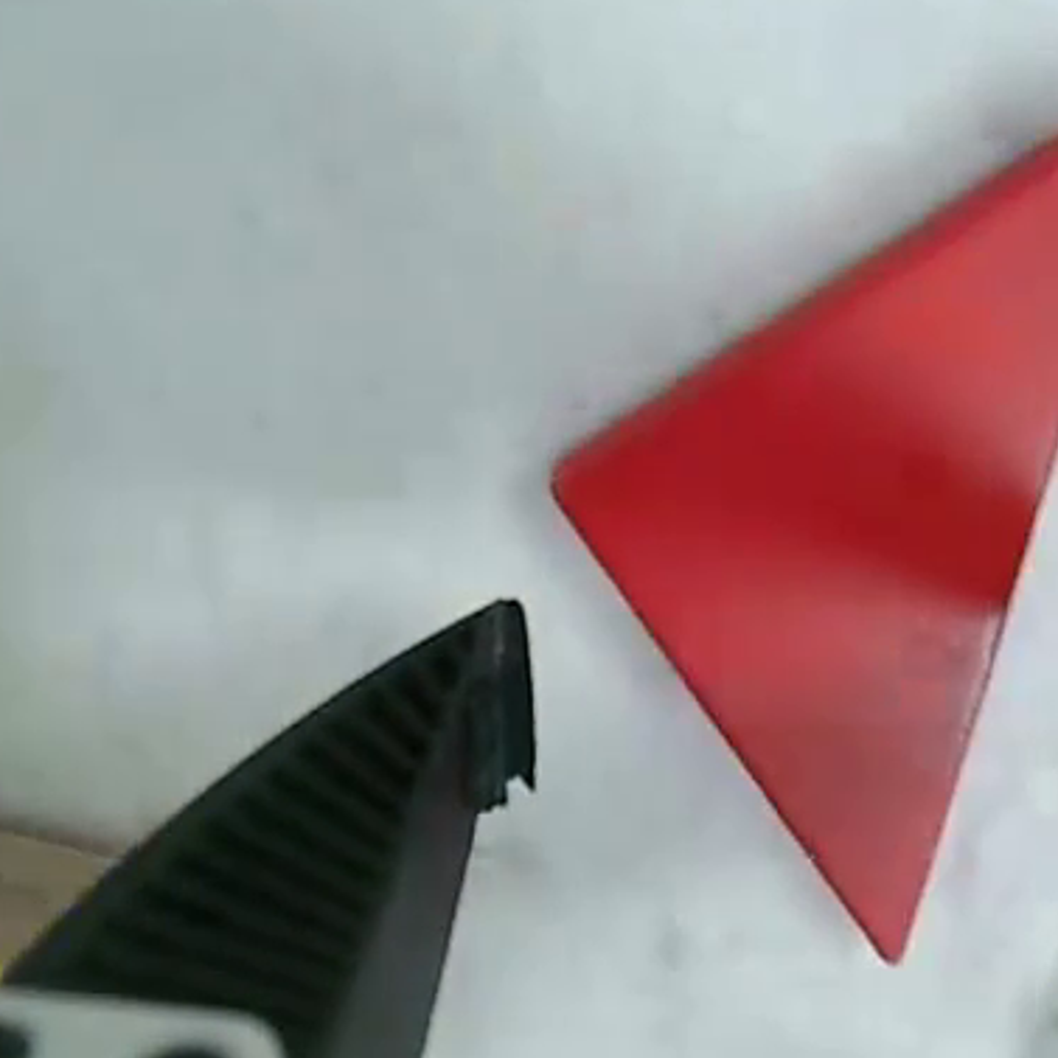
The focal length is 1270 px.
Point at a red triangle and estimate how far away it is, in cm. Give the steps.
Pixel: (815, 517)
Opposite edges: (634, 410), (1032, 530)
Apparent span = √((1032 - 634)² + (530 - 410)²) = 416 px
Actual span ≈ 5.1 cm
Depth = focal length · actual span / apparent span = 1270 · 5.1 / 416 = 15.6 cm
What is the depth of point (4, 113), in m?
0.148
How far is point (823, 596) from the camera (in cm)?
15.9
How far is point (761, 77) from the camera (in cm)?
14.2
